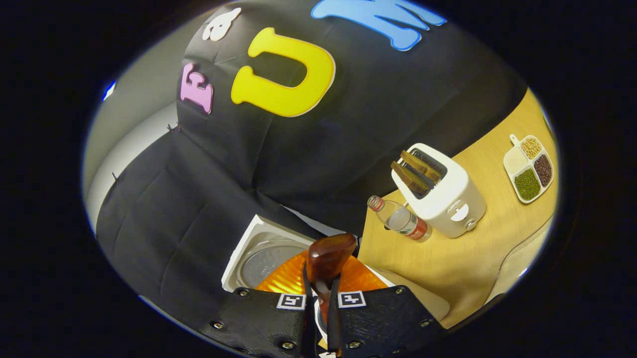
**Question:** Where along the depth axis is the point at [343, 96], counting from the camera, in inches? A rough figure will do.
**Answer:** 14 in

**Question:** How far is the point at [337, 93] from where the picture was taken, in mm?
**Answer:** 360 mm

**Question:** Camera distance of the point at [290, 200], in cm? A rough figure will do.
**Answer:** 66 cm

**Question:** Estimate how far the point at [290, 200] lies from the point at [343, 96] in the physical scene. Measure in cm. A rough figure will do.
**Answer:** 49 cm

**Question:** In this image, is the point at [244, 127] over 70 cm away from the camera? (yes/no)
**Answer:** no

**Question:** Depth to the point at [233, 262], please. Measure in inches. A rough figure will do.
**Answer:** 9 in

